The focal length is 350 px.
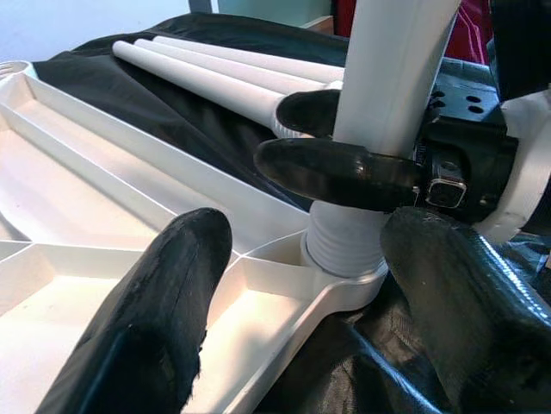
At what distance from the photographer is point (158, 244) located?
73mm

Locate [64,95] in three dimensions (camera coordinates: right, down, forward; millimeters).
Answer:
(-220, -113, 346)

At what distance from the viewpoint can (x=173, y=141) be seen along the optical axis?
12.42 inches

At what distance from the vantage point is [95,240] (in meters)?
0.222

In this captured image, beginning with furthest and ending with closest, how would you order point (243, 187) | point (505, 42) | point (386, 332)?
point (243, 187) → point (386, 332) → point (505, 42)

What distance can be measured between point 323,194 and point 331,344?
0.086m

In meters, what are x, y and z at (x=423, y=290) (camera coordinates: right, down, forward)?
(0.033, 0.019, 0.080)

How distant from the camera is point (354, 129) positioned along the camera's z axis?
0.138 metres

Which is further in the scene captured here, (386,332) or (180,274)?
(386,332)

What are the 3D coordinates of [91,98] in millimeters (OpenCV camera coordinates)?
(-221, -126, 399)

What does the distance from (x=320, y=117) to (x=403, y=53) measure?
0.235ft

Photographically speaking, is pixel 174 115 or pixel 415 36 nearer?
pixel 415 36

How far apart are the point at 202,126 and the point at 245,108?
0.046 m

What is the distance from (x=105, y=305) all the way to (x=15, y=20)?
0.678 meters

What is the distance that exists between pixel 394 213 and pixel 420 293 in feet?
0.087

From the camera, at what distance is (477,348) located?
6.1 centimetres

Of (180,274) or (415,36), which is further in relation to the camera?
(415,36)

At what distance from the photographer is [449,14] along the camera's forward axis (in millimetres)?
109

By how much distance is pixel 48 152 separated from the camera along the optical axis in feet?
0.985

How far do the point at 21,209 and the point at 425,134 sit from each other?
0.272 meters

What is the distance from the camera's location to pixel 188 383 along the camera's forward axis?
71 millimetres

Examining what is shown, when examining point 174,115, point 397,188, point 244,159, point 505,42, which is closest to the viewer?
point 505,42

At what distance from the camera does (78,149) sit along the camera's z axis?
30.5 centimetres
